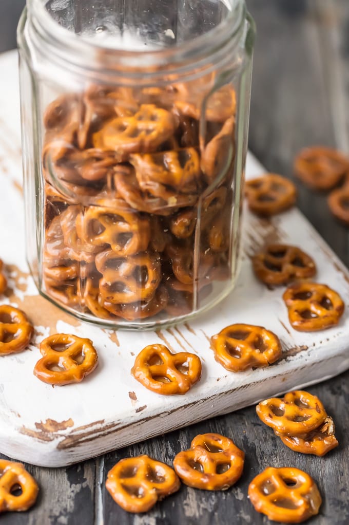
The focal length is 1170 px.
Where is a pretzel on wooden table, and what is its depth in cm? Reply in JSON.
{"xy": [140, 483], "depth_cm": 48.3}
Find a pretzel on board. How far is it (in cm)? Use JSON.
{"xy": [246, 347], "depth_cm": 51.3}
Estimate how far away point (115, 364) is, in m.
0.508
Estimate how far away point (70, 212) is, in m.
0.496
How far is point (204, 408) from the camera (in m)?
0.509
